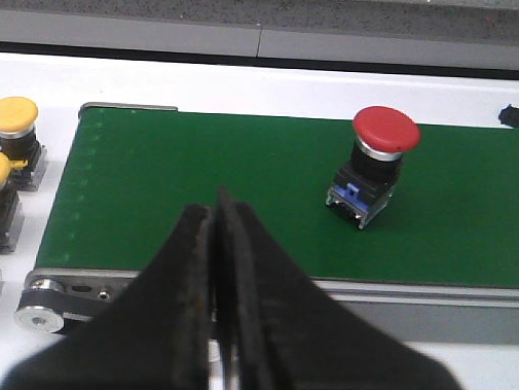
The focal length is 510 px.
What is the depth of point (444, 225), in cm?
34.6
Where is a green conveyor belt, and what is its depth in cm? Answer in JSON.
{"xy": [459, 224], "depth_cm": 34.8}
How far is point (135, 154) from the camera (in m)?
0.38
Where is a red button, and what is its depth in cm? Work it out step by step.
Pixel: (383, 128)
Opposite edges: (354, 123), (420, 136)
Span in the image = sqrt((420 - 354)^2 + (136 - 123)^2) = 67 px
True span ≈ 4.0 cm
Depth = focal length * true span / span in the image = 510 * 4.0 / 67 = 30.4 cm
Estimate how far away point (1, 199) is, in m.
0.36
